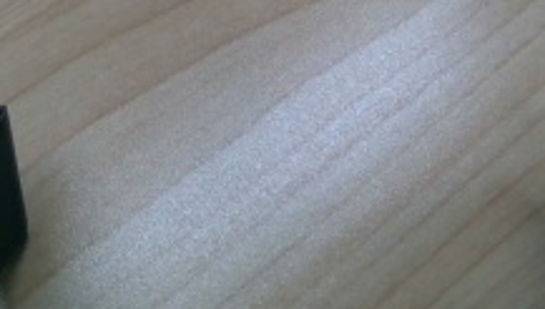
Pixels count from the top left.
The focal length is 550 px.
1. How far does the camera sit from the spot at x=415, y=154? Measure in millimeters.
105 millimeters
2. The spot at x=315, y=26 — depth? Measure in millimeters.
114 millimeters
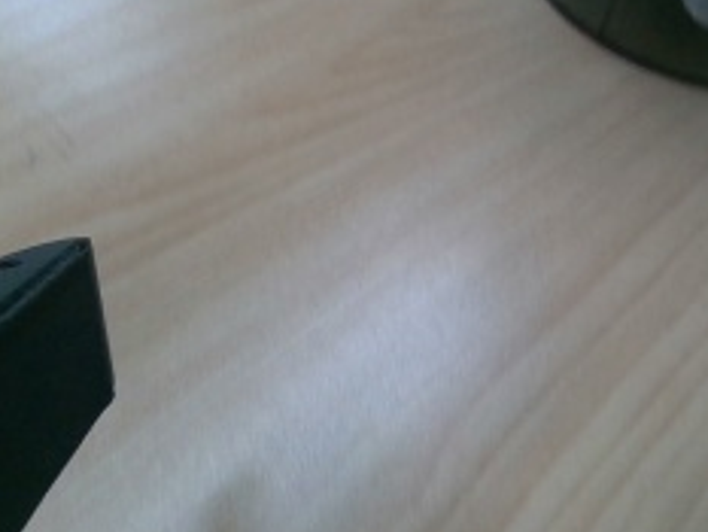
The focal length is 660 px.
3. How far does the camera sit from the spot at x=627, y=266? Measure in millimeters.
179 millimeters
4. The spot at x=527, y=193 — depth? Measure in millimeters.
191 millimeters
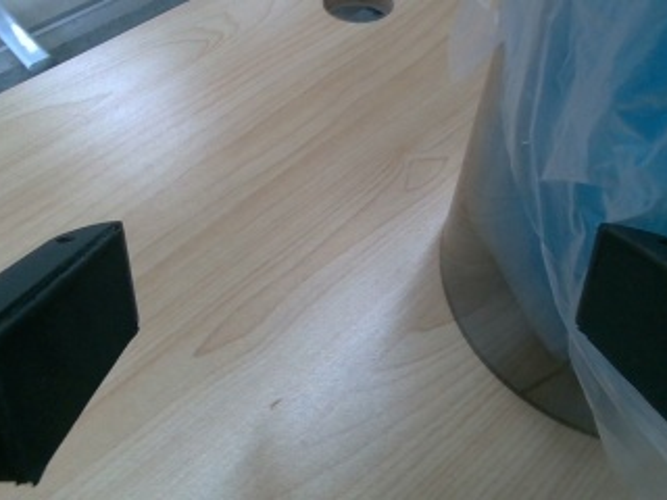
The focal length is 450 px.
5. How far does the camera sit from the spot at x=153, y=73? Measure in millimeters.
275 millimeters
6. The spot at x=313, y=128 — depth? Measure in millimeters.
252 millimeters
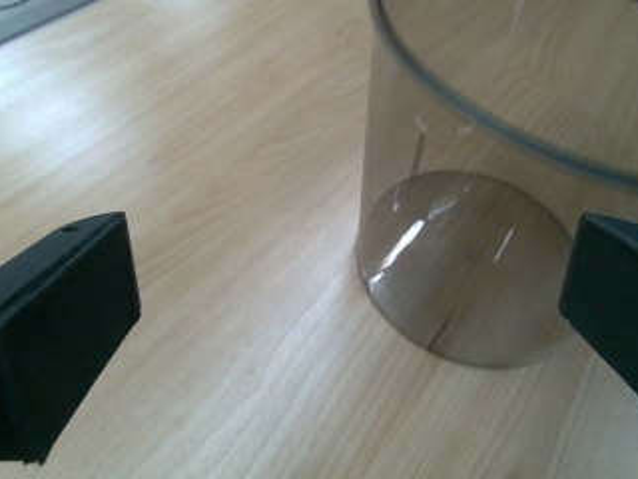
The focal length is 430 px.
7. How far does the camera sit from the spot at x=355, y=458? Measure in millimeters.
208 millimeters
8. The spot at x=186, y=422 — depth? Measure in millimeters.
216 millimeters
